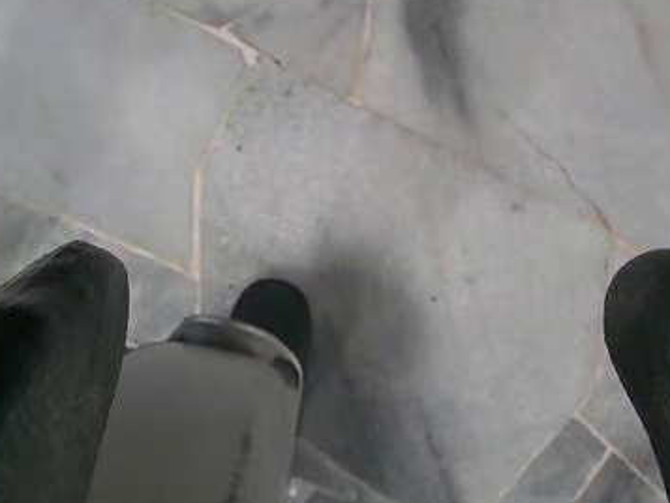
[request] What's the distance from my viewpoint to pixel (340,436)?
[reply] 63.3 centimeters
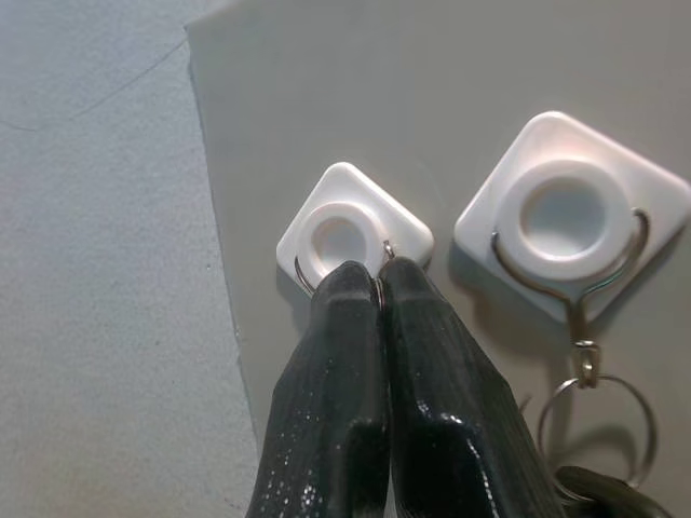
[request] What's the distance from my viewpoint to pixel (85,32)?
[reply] 20.3 centimeters
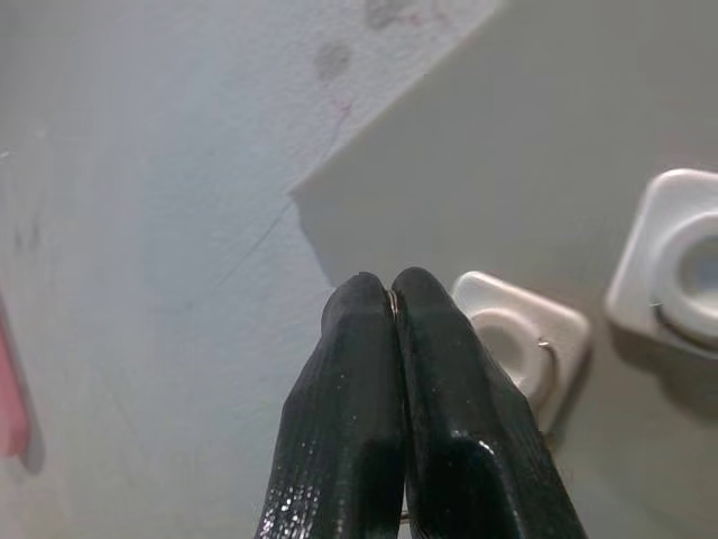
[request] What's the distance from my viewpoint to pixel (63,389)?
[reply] 38.3 centimeters
